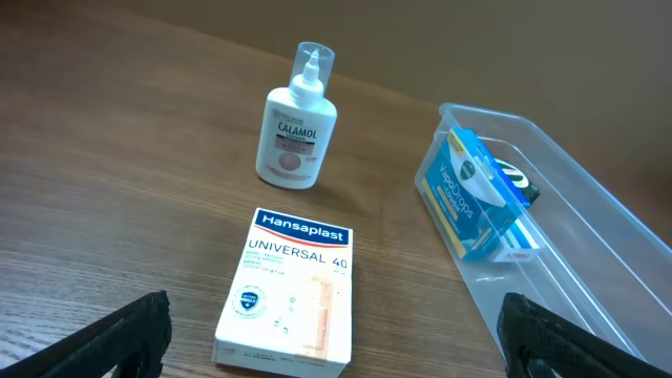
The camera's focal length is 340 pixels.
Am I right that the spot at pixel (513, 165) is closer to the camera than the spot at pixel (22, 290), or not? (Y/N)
N.
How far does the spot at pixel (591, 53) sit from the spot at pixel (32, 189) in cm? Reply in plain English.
Roughly 74 cm in a straight line.
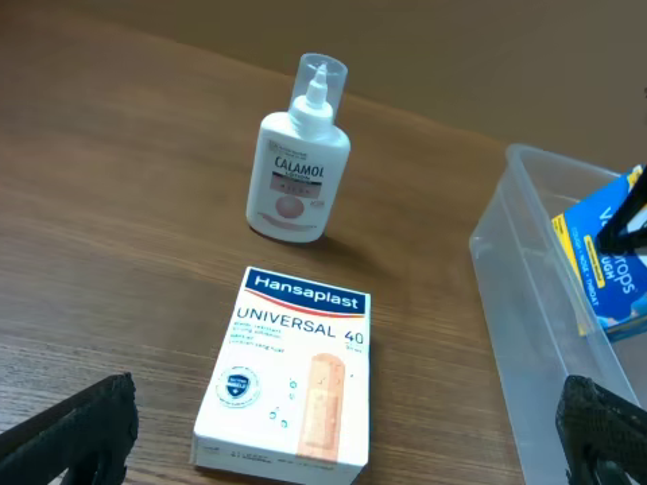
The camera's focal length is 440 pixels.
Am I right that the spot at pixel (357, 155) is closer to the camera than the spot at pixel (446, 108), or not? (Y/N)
Y.
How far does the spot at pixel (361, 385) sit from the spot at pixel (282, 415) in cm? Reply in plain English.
Roughly 4 cm in a straight line.
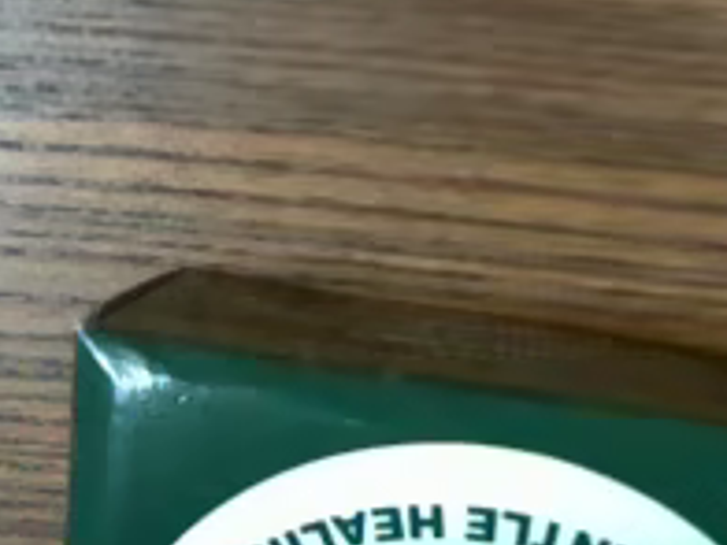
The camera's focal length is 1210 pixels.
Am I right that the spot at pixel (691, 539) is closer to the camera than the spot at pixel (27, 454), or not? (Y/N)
Y.
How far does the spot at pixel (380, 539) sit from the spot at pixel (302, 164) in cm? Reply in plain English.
Roughly 4 cm in a straight line.
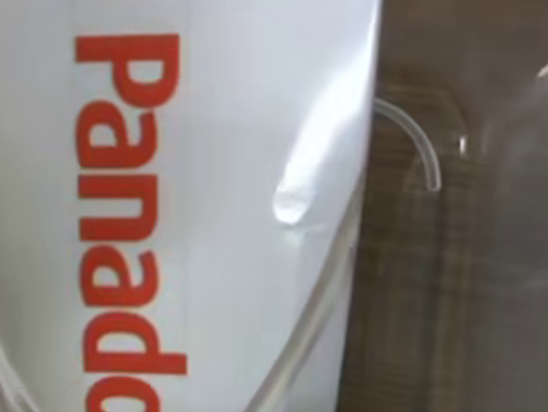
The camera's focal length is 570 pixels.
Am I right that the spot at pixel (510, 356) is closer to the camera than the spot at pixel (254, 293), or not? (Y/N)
N.
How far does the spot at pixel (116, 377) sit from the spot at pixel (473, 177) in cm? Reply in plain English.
Roughly 11 cm in a straight line.
